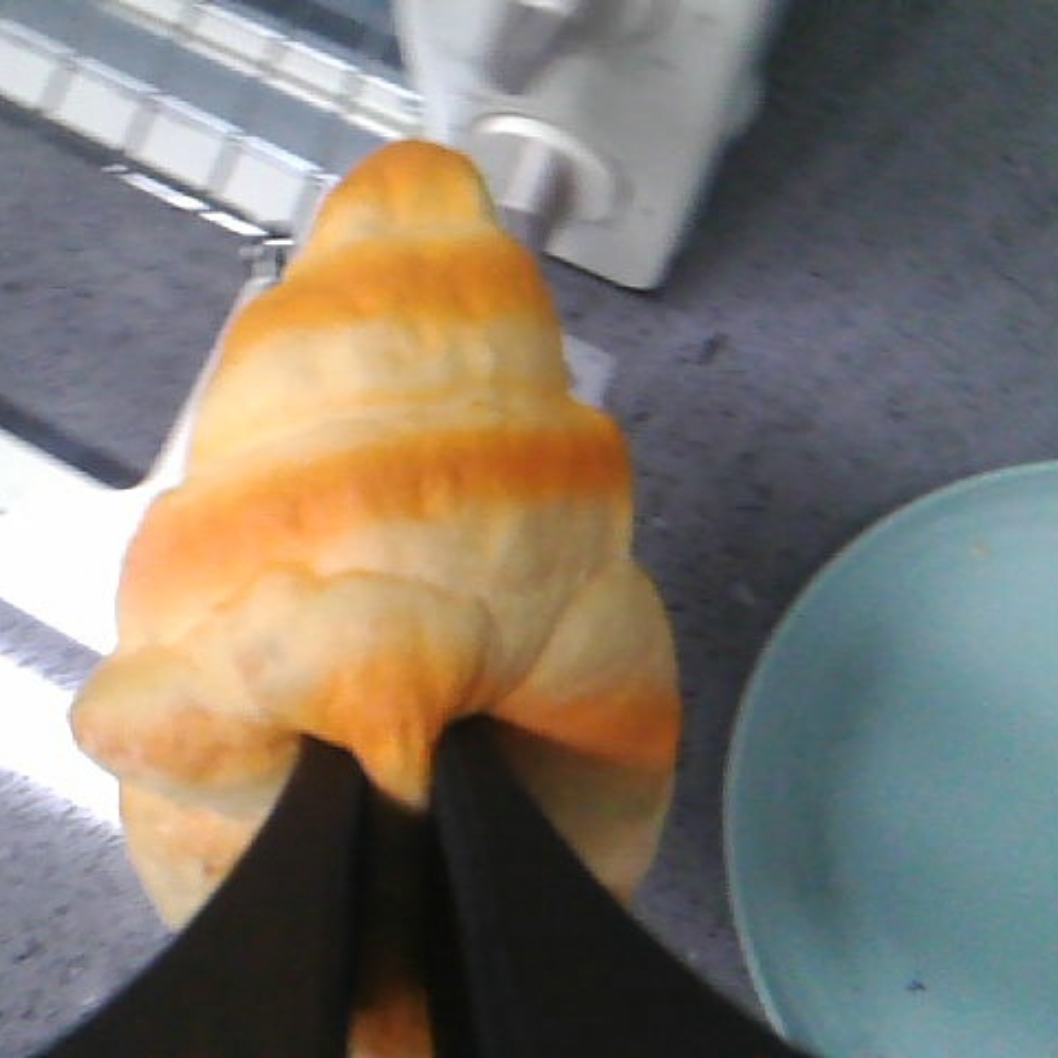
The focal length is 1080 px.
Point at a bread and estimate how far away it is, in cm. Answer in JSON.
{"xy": [389, 552], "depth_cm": 10.8}
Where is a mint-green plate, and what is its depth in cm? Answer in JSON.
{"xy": [918, 783], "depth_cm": 29.3}
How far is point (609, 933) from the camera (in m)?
0.074
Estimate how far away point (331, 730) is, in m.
0.103
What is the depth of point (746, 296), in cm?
32.4
